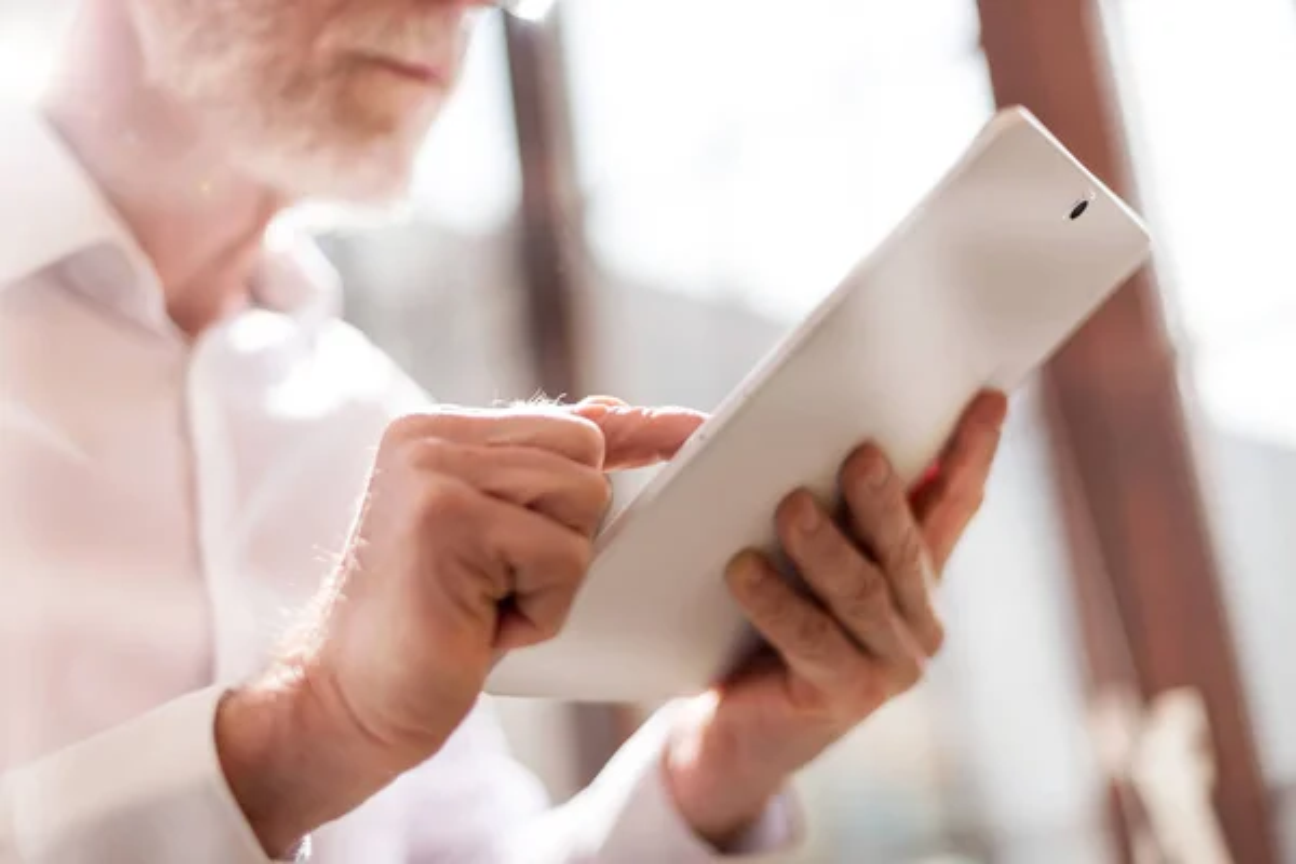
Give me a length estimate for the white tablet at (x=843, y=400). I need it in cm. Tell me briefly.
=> A ruler laid along the white tablet at (x=843, y=400) would read about 23.5cm.
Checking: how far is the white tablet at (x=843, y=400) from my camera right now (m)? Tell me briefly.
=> The z-distance from the camera to the white tablet at (x=843, y=400) is 0.626m.
